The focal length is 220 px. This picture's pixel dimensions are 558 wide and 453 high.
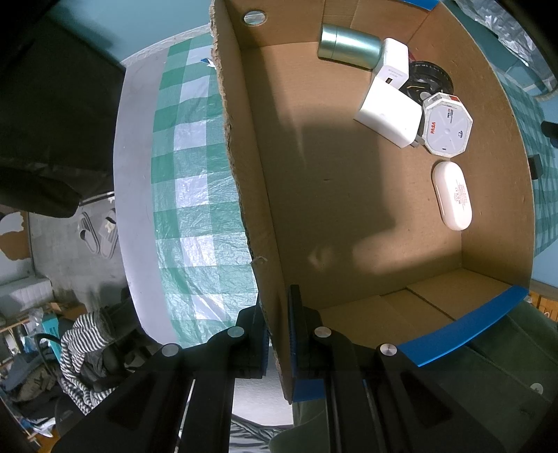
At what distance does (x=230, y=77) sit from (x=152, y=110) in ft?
0.528

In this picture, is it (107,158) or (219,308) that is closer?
(219,308)

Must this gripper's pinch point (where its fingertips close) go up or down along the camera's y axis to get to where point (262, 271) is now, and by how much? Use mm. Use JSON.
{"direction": "up", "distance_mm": 19}

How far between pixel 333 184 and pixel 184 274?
168 millimetres

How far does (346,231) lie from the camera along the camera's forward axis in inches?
7.44

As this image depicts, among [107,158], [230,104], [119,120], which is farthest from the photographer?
[107,158]

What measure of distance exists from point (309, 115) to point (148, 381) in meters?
0.222

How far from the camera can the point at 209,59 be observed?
17.6 cm

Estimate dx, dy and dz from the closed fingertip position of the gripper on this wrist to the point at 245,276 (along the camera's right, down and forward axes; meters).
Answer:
(-0.029, 0.004, 0.066)

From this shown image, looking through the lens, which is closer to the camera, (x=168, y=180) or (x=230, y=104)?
(x=230, y=104)

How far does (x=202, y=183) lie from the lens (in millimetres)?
191

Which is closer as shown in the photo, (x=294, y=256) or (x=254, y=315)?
(x=254, y=315)

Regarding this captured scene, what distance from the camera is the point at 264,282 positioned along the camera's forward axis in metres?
0.090

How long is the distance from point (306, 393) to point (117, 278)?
50.45 inches

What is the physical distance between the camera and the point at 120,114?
0.188m

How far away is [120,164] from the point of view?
0.194 meters

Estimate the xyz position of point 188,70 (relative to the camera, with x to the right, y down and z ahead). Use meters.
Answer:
(-0.103, -0.192, 0.179)

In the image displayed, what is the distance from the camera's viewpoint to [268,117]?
0.597 ft

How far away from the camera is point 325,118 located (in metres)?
0.180

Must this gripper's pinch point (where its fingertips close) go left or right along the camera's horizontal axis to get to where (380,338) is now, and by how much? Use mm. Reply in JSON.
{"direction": "right", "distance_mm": 70}

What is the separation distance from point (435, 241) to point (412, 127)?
121 mm

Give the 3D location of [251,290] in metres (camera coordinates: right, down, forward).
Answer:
(-0.024, 0.052, 0.198)

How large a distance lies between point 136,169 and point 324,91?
21.6 centimetres

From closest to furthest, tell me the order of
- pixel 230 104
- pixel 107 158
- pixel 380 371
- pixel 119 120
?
pixel 380 371, pixel 230 104, pixel 119 120, pixel 107 158

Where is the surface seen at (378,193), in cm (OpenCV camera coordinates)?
(9.6, -3.9, 18.4)

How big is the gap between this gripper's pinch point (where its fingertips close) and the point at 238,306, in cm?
8.7

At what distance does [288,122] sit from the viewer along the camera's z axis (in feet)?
0.597
